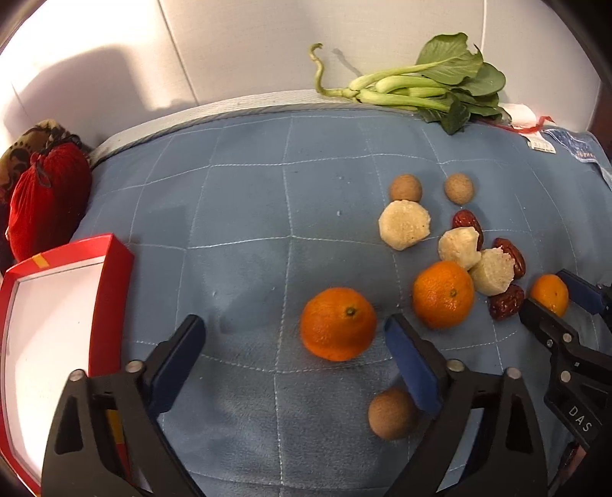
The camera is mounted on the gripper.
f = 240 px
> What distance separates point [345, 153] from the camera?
about 17.0cm
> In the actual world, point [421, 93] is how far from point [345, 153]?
about 13.8cm
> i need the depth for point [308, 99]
about 22.6cm
